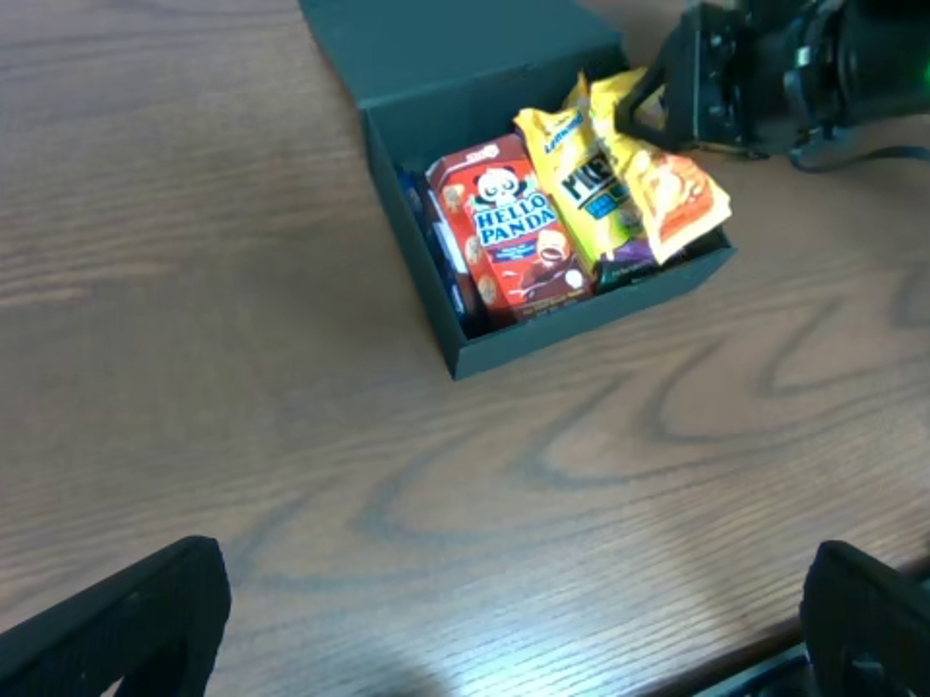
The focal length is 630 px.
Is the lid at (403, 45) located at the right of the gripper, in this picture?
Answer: no
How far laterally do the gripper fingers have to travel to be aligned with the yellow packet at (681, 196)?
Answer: Approximately 10.7 cm to the right.
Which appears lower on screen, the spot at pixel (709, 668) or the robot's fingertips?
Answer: The spot at pixel (709, 668) is lower in the picture.
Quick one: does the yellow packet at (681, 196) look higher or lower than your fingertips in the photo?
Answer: The yellow packet at (681, 196) is higher in the photo.
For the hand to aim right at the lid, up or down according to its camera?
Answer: The answer is up.
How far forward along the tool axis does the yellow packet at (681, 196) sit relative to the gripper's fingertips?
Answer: 32.6 cm forward.
